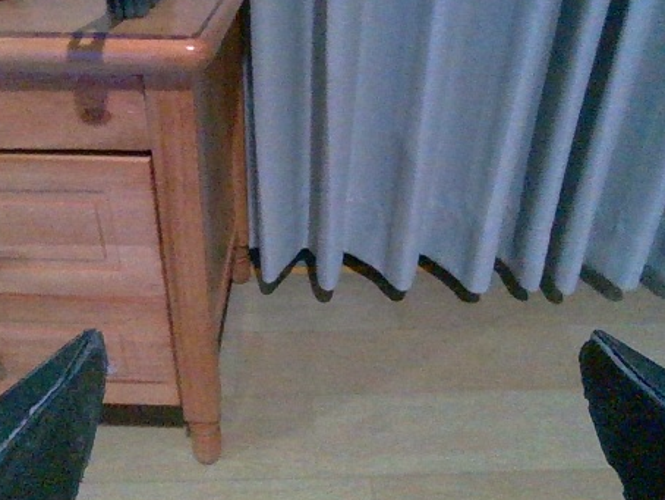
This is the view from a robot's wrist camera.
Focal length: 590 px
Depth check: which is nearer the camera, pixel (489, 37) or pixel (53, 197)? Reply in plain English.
Of pixel (489, 37) and pixel (53, 197), the camera is closer to pixel (53, 197).
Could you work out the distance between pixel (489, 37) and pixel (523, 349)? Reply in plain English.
Between pixel (489, 37) and pixel (523, 349), the distance is 46.2 centimeters.
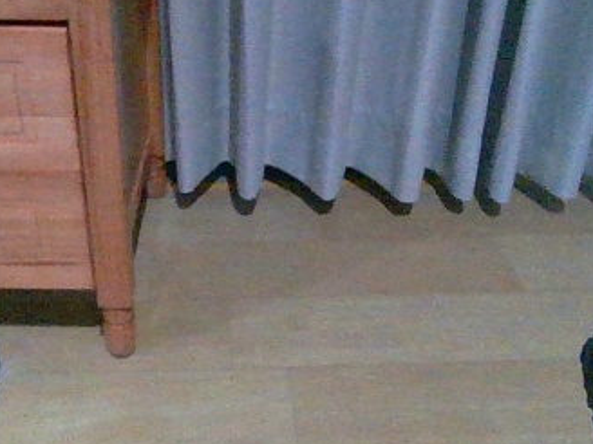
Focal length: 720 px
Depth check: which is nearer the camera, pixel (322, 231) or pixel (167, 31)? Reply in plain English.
Of pixel (322, 231) and pixel (167, 31), the camera is closer to pixel (167, 31).
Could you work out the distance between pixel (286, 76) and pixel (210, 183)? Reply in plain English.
Between pixel (286, 76) and pixel (210, 183), the distance is 34.6 centimeters.
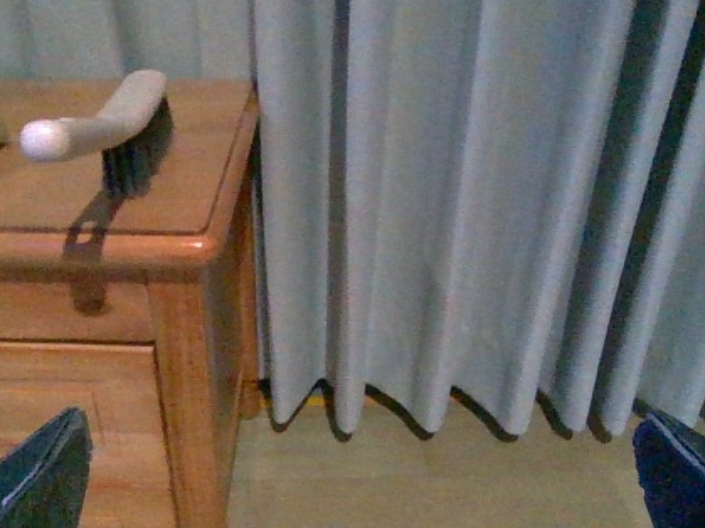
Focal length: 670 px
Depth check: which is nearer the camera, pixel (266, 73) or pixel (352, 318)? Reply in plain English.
Of pixel (266, 73) and pixel (352, 318), the camera is closer to pixel (266, 73).
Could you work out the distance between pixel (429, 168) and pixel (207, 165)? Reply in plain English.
Between pixel (429, 168) and pixel (207, 165), the distance is 35.6 centimeters.
